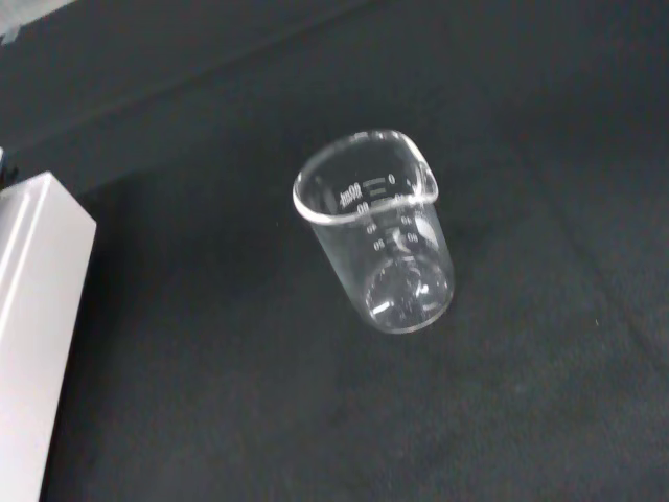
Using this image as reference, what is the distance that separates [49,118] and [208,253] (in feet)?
0.972

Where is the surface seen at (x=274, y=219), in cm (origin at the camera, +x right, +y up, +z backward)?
(-3.7, 1.9, -37.5)

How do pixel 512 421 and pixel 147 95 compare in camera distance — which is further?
pixel 147 95

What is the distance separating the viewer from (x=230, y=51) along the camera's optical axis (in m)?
0.542

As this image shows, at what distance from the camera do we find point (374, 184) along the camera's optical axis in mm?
284

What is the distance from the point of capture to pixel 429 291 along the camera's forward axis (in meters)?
0.279

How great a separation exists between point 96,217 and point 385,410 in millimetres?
271

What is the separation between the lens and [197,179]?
43.2cm

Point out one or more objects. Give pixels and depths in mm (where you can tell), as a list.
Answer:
- scale [31, 313]: 328 mm
- beaker [381, 242]

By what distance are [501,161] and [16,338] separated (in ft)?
0.854

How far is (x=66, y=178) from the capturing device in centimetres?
49.3

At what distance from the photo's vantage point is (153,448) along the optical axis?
0.967 ft

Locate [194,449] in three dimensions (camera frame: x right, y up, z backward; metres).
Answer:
(-0.063, -0.088, -0.286)

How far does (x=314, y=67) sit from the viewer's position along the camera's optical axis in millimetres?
477

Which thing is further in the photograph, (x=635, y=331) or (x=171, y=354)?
(x=171, y=354)

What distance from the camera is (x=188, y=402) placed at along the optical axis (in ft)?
1.003

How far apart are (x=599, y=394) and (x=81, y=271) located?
28.9 centimetres

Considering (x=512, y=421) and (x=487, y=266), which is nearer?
(x=512, y=421)
